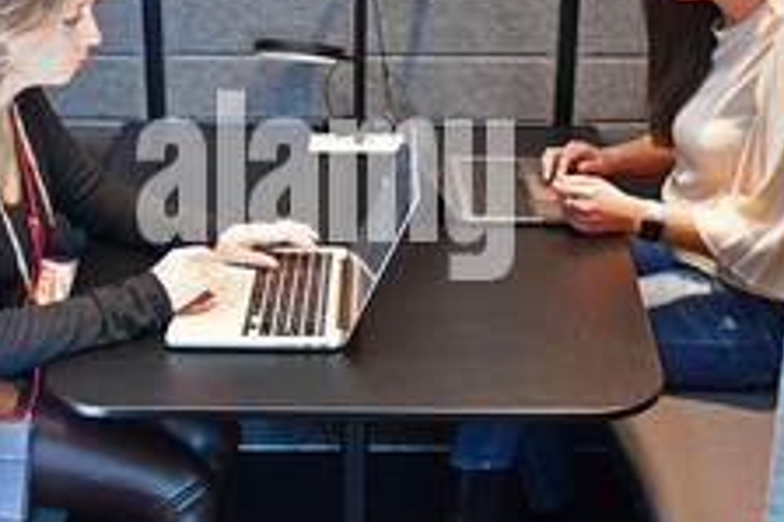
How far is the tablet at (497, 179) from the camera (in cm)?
219.9
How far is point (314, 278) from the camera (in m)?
1.831
